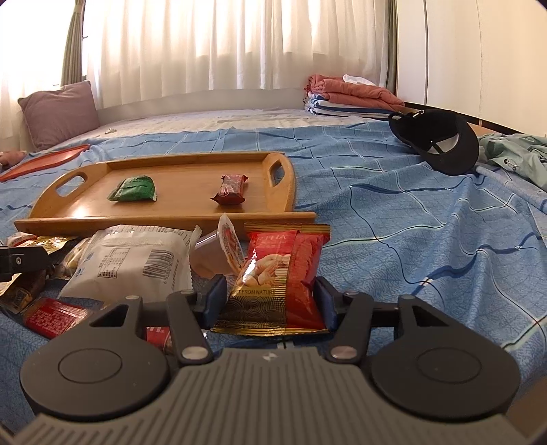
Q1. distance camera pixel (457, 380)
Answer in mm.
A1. 37 mm.

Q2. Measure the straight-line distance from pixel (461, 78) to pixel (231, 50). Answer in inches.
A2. 53 in.

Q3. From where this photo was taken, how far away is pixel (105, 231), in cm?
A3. 21 cm.

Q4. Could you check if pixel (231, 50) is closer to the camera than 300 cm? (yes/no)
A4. Yes.

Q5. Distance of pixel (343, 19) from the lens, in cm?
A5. 131 cm.

